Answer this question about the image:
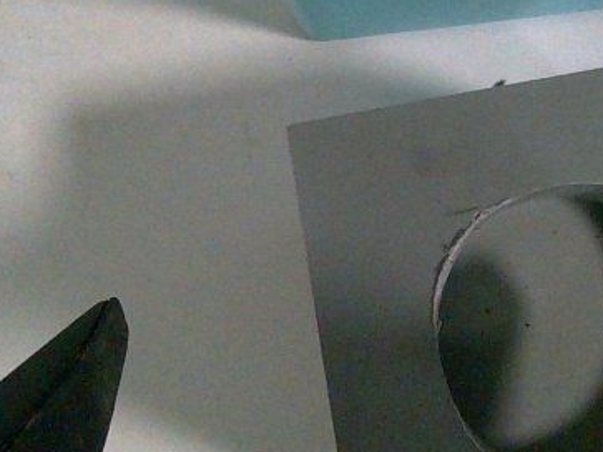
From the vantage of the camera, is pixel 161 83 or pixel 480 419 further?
pixel 161 83

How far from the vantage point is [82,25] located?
21.4 cm

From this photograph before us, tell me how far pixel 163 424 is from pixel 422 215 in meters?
0.118

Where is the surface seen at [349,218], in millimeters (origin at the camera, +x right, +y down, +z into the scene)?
(8, -1, 114)

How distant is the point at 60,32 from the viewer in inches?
8.46

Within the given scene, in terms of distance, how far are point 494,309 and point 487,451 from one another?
2.5 cm

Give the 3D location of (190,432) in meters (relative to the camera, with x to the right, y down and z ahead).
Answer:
(-0.031, 0.058, 0.194)

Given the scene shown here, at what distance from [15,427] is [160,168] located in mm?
137

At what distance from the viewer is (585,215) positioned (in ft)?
0.396

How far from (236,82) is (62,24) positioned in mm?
63

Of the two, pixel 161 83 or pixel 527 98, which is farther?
pixel 161 83

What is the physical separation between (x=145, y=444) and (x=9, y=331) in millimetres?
54

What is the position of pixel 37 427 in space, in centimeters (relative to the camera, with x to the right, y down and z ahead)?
(-3.0, 2.3, 7.8)

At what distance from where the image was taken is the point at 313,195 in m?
0.115

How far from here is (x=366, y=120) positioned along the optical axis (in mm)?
116

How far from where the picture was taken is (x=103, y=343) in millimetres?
95

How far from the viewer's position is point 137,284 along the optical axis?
0.661 feet

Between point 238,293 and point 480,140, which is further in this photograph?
point 238,293

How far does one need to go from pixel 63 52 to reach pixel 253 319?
107mm

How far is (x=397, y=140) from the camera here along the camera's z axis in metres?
0.114

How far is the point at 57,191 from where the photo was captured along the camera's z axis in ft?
0.684
